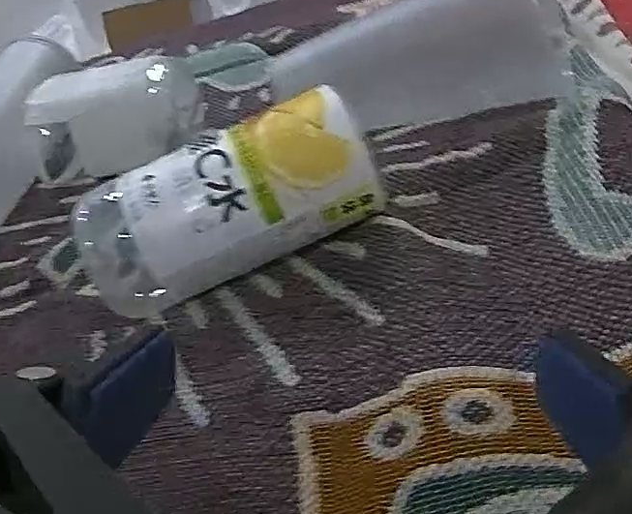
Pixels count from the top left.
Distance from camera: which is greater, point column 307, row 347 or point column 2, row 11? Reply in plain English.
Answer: Comparing point column 2, row 11 and point column 307, row 347, the more distant object is point column 2, row 11.
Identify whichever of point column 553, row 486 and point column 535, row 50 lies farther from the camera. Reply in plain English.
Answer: Between point column 553, row 486 and point column 535, row 50, the object deeper in the scene is point column 535, row 50.
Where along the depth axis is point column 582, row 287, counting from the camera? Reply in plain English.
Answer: Point column 582, row 287 sits 25.7 cm from the camera.
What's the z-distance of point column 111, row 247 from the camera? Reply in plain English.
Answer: Point column 111, row 247 appears at a camera distance of 29.5 cm.
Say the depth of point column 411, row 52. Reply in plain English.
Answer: The distance from the camera to point column 411, row 52 comes out to 34.8 cm.
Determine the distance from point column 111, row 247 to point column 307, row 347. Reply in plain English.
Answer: From point column 111, row 247 to point column 307, row 347 it is 9.2 cm.
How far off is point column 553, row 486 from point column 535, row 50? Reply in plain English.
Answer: Taking depth into account, point column 535, row 50 and point column 553, row 486 are 20.4 cm apart.
